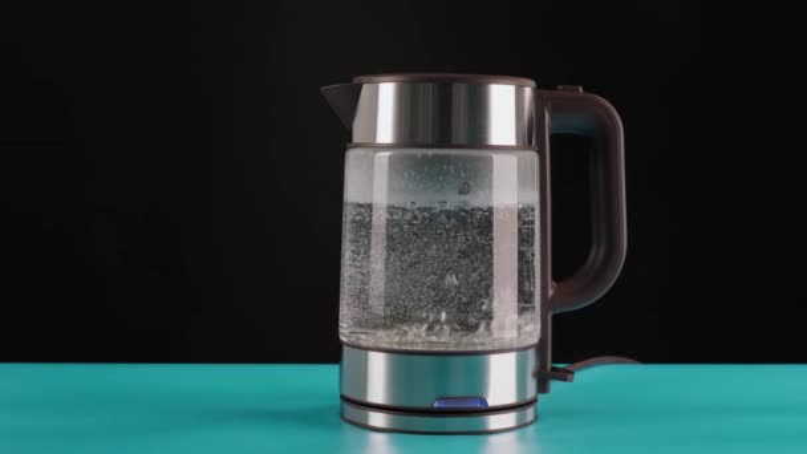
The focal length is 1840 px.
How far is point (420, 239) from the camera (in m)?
1.260
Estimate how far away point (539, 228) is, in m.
1.309
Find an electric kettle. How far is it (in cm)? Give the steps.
Location: (462, 246)
Opposite edges: (430, 432), (491, 76)
Size in the image = √((491 - 430)² + (432 - 76)²) = 361 px
Physical size ≈ 24.9 cm
Distance from the camera = focal length × physical size / size in the image = 1840 × 24.9 / 361 = 126.9 cm
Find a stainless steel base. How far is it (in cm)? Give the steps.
Location: (438, 389)
Opposite edges: (341, 388), (536, 390)
Size in the image = √((536 - 341)² + (390 - 388)²) = 195 px
Physical size ≈ 13.5 cm
Distance from the camera = focal length × physical size / size in the image = 1840 × 13.5 / 195 = 127.4 cm
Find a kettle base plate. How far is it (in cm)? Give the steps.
Location: (438, 420)
Opposite edges: (343, 418), (534, 421)
Size in the image = √((534 - 343)² + (421 - 418)²) = 191 px
Physical size ≈ 13.2 cm
Distance from the camera = focal length × physical size / size in the image = 1840 × 13.2 / 191 = 127.2 cm
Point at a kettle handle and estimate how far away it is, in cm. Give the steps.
Location: (603, 193)
Opposite edges: (589, 94), (595, 299)
Size in the image = √((595 - 589)² + (299 - 94)²) = 205 px
Physical size ≈ 14.7 cm
Distance from the camera = focal length × physical size / size in the image = 1840 × 14.7 / 205 = 131.9 cm
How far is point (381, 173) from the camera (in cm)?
127.2
